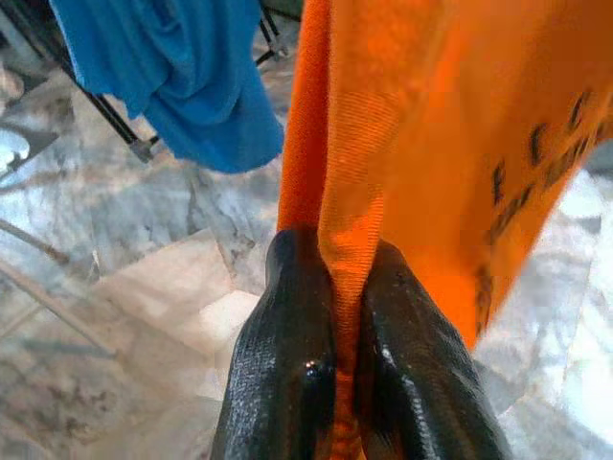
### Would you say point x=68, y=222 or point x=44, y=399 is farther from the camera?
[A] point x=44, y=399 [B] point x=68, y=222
[B]

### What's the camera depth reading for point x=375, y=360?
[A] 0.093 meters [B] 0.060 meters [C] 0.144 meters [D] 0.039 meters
[B]

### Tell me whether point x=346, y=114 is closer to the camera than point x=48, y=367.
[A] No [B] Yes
[B]

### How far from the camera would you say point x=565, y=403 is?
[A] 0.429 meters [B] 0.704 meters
[B]

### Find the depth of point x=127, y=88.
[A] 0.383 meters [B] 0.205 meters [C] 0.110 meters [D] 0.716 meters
[D]

